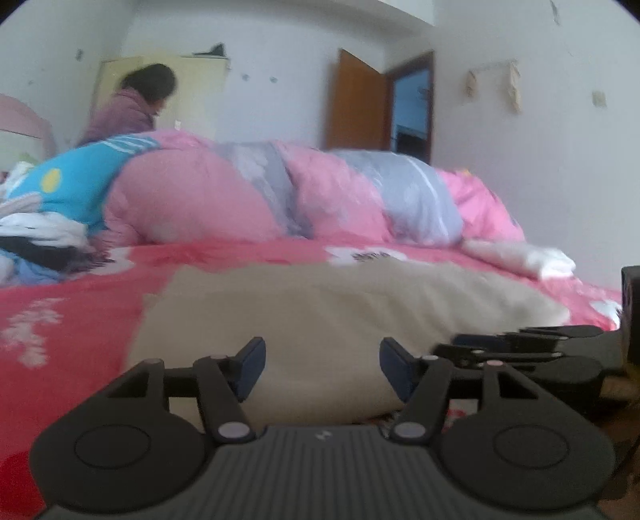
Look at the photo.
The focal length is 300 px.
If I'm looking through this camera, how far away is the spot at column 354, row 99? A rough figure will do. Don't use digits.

two hundred thirty-six centimetres

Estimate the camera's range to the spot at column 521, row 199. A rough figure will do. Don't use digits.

one hundred forty-nine centimetres

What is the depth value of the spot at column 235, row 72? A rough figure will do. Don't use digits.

two hundred centimetres

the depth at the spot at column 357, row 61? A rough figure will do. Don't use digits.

two hundred twenty-three centimetres

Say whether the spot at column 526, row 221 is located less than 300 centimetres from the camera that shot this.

yes

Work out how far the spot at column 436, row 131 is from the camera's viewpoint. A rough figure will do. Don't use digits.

two hundred eighteen centimetres

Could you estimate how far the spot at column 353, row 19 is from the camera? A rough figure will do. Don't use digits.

two hundred twenty-one centimetres

